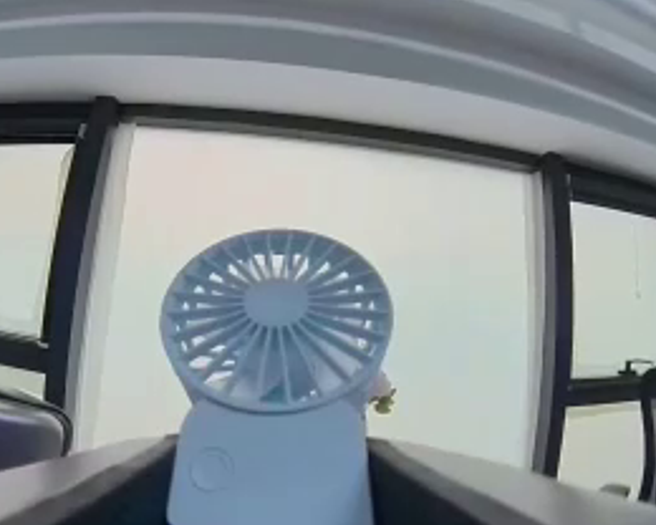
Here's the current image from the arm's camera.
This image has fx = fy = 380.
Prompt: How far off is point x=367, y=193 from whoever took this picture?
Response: 4.4 feet

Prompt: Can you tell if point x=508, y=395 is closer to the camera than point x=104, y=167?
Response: nope

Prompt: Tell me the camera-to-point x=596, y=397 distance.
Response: 4.5 feet

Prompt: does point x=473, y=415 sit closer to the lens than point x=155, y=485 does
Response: nope

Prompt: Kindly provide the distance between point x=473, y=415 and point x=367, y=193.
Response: 2.9 feet

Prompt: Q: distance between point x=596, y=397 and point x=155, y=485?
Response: 5.8 feet

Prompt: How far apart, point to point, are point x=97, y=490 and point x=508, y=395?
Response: 5.1 feet

